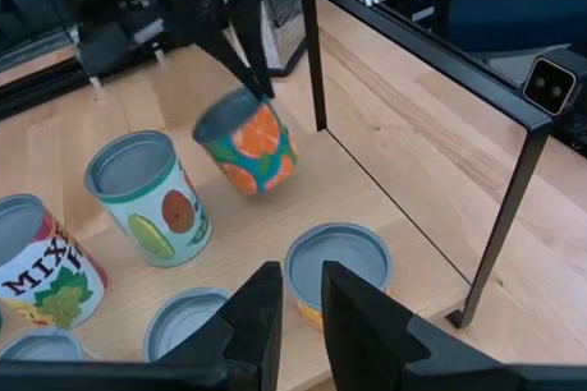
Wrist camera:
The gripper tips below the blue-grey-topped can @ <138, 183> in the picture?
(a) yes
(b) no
a
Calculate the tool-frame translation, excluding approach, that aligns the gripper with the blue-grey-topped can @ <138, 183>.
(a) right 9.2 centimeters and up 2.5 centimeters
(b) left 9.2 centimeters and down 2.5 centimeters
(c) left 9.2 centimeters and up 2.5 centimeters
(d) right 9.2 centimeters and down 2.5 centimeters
b
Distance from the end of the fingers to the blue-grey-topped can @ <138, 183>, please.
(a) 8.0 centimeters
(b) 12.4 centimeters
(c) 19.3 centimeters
c
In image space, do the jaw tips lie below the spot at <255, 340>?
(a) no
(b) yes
a
